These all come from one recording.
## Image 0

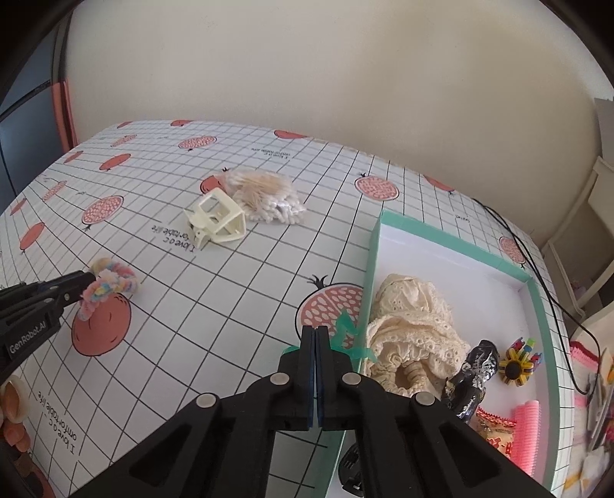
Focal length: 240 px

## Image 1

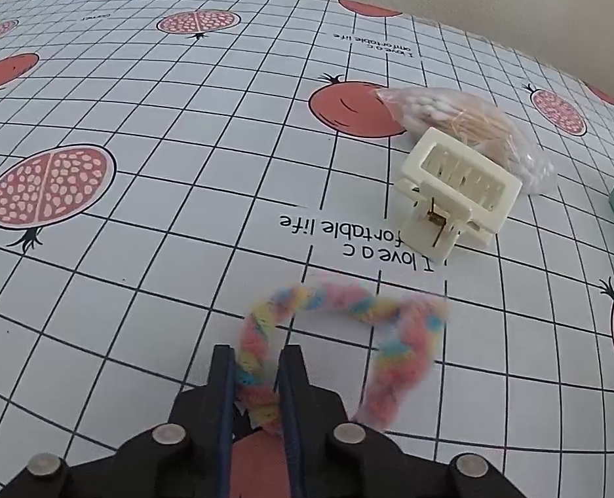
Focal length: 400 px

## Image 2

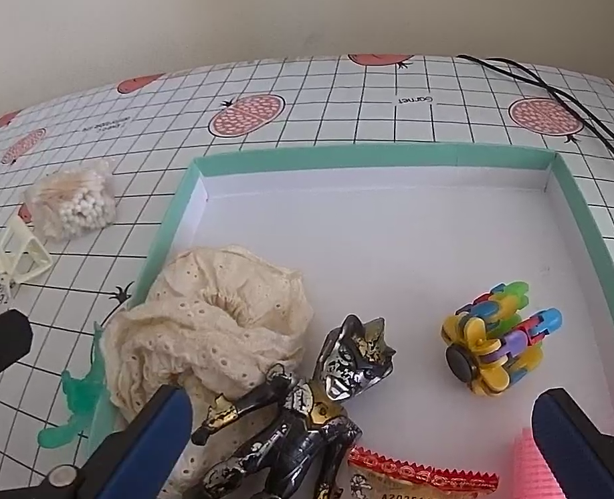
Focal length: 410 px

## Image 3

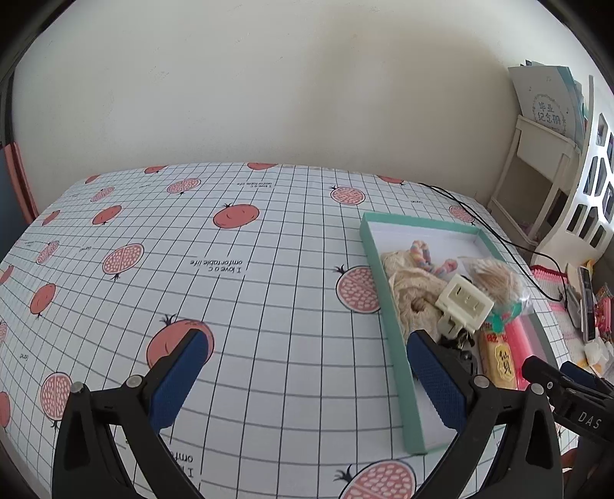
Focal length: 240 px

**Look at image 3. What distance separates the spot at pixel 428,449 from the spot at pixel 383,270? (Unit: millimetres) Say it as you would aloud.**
one hundred eighty-one millimetres

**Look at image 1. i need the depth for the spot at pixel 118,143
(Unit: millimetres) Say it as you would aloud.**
one hundred eighty-nine millimetres

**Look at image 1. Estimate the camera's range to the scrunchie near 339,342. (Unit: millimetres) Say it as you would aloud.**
one hundred thirty-nine millimetres

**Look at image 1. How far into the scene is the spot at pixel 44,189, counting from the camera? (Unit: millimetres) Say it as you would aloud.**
one hundred sixty-four millimetres

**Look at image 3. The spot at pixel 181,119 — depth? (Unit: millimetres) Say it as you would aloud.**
four hundred sixty-one millimetres

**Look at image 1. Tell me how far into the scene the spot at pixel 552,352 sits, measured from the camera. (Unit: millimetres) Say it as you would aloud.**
one hundred forty-seven millimetres

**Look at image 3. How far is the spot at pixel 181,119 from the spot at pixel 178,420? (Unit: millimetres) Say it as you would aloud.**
six hundred thirty-five millimetres

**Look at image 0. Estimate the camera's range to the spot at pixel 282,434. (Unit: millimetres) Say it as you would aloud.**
one hundred sixteen millimetres

